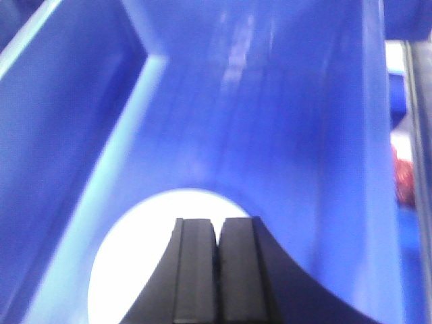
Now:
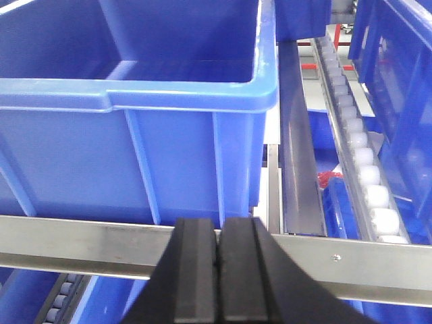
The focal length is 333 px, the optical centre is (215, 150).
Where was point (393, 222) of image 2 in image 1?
out of view
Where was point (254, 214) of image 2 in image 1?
out of view
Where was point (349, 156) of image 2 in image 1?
out of view
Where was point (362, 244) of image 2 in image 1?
out of view
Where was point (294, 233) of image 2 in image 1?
out of view
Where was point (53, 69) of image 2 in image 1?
[64, 118]
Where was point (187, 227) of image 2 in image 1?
on the gripper
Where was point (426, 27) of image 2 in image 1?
out of view
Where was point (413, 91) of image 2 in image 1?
out of view
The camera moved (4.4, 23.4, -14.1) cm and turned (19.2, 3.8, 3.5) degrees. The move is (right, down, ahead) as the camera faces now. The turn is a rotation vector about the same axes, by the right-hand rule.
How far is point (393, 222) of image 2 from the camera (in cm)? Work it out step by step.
Match in image 1: out of view, so can't triangulate
Depth ≈ 35.1 cm
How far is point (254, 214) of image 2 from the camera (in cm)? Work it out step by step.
Match in image 1: out of view, so can't triangulate
Depth ≈ 36.1 cm
